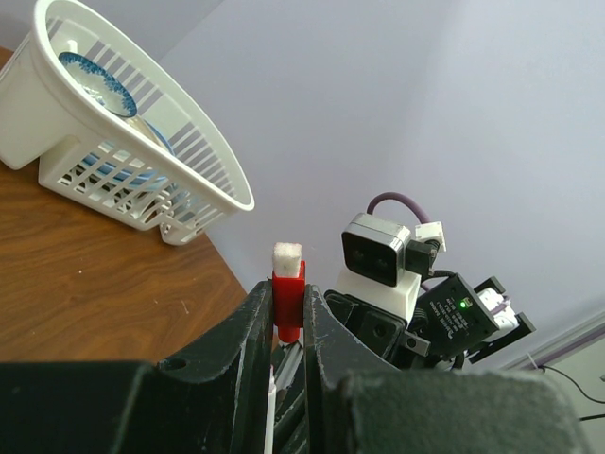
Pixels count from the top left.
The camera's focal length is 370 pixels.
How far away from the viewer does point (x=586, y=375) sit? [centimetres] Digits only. 74.4
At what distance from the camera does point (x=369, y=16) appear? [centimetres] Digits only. 77.2
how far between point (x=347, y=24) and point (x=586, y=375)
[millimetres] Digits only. 884
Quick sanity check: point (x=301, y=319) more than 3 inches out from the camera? yes
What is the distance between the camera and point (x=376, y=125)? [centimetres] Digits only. 79.2
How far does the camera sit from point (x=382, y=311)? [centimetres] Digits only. 24.4
